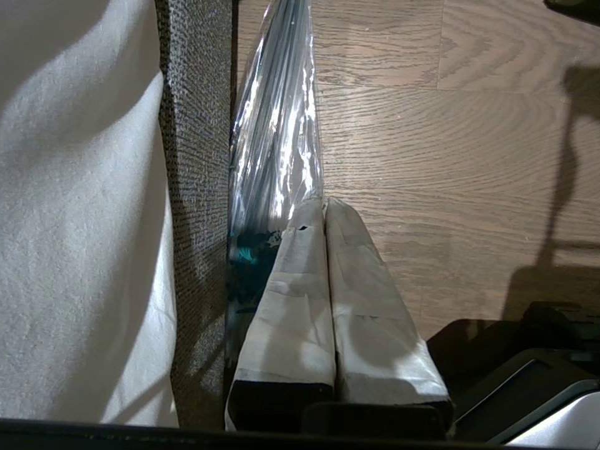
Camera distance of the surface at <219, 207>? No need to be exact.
0.38m
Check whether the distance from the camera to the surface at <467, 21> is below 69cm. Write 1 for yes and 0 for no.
1
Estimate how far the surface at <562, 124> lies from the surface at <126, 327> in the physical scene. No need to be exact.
0.59m
